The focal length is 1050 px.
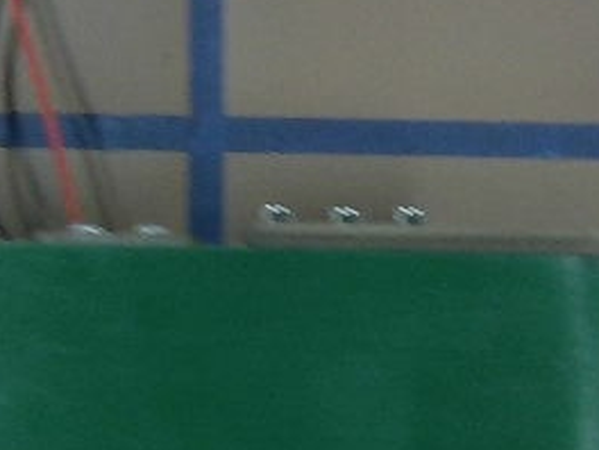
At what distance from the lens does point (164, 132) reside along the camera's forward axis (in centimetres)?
29.4

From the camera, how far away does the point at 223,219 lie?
28.9 cm

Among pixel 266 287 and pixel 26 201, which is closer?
pixel 266 287

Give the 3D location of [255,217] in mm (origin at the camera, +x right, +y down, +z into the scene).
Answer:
(-12, -2, 288)

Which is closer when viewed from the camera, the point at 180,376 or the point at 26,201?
the point at 180,376

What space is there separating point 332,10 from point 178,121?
5.2cm

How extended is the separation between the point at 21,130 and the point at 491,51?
0.131 m

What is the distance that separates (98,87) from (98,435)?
0.113 metres

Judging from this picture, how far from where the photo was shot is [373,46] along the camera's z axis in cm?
29.4

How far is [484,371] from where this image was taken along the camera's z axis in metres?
0.217

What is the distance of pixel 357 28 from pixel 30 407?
0.454 ft

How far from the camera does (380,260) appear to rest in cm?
22.1

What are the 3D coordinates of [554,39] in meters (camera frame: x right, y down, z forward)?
(0.070, -0.050, 0.291)

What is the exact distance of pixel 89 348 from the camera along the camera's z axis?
22.2 centimetres

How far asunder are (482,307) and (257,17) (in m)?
0.118

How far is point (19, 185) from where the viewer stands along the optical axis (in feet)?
0.964

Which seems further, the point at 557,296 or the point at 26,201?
the point at 26,201

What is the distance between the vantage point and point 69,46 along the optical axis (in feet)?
0.979

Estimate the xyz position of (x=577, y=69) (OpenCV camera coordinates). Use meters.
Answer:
(0.076, -0.042, 0.290)

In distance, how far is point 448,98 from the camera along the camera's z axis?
11.43 inches

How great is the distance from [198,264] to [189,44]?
0.094 m
